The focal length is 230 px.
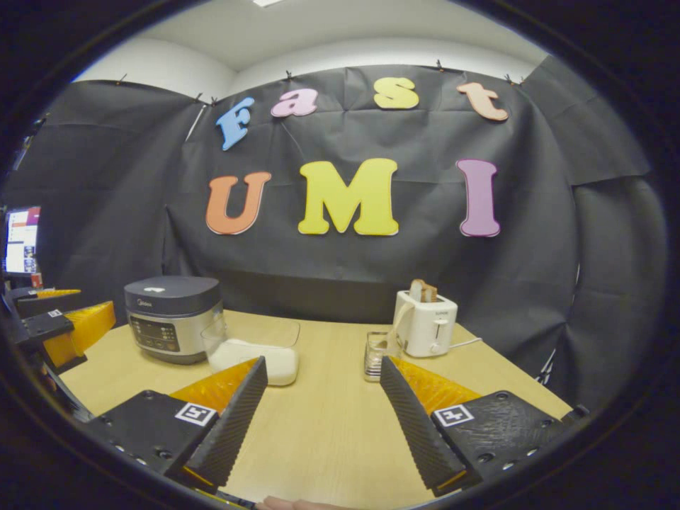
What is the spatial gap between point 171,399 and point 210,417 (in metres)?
0.021

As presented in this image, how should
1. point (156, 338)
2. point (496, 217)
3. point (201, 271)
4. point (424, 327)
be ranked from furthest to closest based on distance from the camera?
1. point (201, 271)
2. point (496, 217)
3. point (424, 327)
4. point (156, 338)

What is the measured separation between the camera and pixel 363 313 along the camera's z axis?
0.793m

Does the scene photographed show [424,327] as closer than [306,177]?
Yes

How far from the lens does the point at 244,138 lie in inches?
34.23

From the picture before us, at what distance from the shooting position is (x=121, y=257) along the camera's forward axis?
2.601 feet

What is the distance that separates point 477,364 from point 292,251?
0.727 metres

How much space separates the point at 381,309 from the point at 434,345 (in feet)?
0.908

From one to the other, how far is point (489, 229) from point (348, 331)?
2.076 feet

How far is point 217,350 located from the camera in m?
0.379

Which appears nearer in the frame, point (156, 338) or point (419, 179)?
point (156, 338)

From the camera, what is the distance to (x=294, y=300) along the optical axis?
82.3 cm

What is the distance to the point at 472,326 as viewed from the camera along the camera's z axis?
0.720m

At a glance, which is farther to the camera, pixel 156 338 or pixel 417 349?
pixel 417 349

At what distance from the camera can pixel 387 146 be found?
2.541 ft

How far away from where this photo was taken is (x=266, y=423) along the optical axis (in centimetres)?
25.8

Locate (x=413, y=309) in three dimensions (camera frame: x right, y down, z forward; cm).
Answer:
(19.2, 15.3, 56.7)

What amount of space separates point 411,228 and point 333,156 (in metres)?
0.411

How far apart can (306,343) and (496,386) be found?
0.531 metres

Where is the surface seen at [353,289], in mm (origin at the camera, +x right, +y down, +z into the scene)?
(46, 132, 793)

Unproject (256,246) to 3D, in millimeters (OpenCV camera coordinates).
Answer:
(-311, -43, 841)

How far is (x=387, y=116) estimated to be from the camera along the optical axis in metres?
0.770

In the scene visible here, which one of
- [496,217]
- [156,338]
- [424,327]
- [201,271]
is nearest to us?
[156,338]
